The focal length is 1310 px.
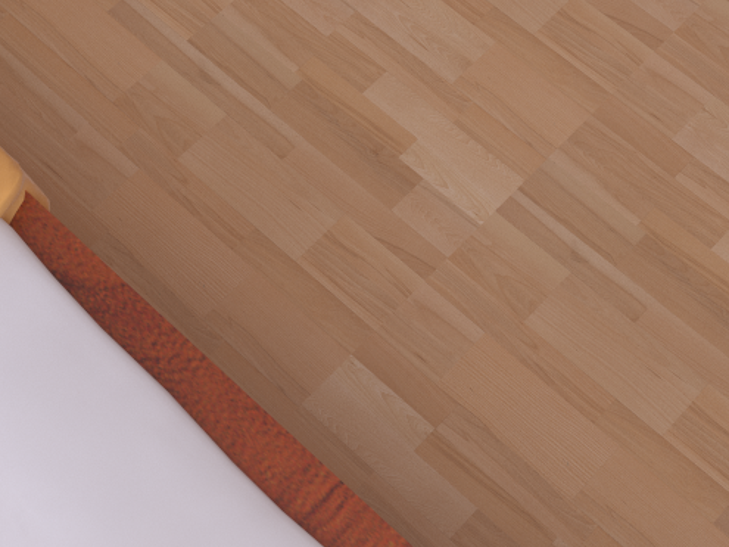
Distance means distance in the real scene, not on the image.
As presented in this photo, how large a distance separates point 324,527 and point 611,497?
0.40 m

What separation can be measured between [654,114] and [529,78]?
0.44ft

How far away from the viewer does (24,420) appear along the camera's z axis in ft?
2.93

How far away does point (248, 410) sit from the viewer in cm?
94

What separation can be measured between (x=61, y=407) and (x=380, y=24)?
2.19ft

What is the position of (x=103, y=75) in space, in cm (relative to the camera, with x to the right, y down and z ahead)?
(-28, -21, 138)

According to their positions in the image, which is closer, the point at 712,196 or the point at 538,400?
the point at 538,400

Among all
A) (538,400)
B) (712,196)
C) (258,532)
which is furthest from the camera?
(712,196)

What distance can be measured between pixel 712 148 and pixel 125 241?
61cm

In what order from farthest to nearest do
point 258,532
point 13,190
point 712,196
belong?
point 712,196, point 13,190, point 258,532

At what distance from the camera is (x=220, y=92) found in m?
1.37

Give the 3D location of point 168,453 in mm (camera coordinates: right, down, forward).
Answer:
(-136, 125, 901)

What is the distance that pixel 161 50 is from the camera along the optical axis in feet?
4.57

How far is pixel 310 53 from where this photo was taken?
4.58ft

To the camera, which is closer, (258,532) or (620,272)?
(258,532)

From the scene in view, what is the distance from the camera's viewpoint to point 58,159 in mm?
1333

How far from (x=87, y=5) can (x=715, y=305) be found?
0.73 metres

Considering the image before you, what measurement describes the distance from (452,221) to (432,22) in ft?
0.78

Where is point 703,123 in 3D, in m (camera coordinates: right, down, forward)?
(0.35, -0.16, 1.38)

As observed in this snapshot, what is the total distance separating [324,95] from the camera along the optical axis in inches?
54.2

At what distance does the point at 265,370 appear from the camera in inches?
49.2

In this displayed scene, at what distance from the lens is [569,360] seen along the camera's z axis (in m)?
1.26

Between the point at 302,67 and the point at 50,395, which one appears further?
the point at 302,67
